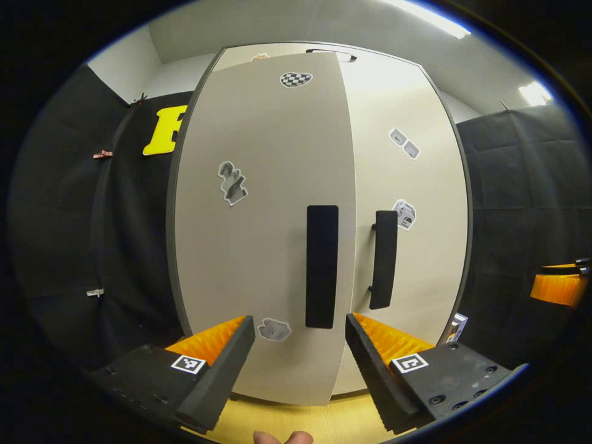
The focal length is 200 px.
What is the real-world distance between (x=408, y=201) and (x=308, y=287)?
0.18 m

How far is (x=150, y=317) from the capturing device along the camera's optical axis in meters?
0.63

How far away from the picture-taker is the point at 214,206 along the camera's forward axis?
23.4 cm

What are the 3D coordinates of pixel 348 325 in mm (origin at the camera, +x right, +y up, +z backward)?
(40, -89, -127)

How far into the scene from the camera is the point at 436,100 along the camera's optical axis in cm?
24.5

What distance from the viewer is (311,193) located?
20.2 cm

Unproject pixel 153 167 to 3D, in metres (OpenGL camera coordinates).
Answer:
(-0.638, 0.279, -0.681)

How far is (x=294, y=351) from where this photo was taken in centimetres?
20.3

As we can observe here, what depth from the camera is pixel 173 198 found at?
25.6cm

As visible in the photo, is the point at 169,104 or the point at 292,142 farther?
the point at 169,104

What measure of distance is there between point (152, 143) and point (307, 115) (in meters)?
0.87

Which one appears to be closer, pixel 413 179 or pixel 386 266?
pixel 386 266

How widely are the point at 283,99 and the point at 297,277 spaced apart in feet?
0.82

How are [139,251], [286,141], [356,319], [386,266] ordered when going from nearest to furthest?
[356,319]
[386,266]
[286,141]
[139,251]

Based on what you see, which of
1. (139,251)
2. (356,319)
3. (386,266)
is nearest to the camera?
(356,319)

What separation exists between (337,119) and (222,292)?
0.924 ft

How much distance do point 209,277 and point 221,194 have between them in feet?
0.41

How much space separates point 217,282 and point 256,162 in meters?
0.18

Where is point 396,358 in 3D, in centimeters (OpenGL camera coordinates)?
(5.1, -7.8, -6.7)

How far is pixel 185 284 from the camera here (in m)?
0.24

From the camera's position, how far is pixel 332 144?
0.651ft

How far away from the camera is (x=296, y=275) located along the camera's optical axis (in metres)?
0.20

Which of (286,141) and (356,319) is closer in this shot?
(356,319)
